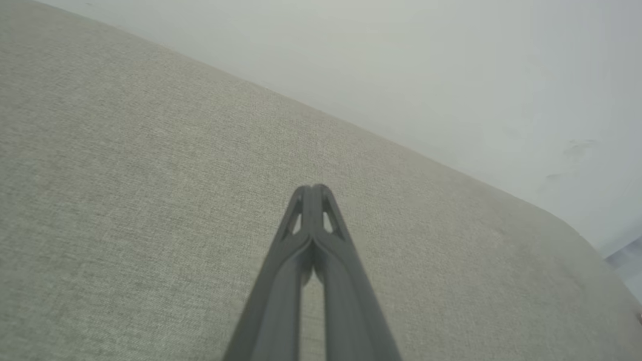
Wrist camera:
pixel <485, 308> range from camera (cm): 27
pixel <442, 83> range from camera (cm): 61
pixel <511, 352> range from camera (cm): 25
pixel <468, 295> range from camera (cm): 27
pixel <313, 157> range from camera (cm): 32
pixel <204, 50> range from camera (cm): 57
measured depth of pixel <60, 10> (cm): 34
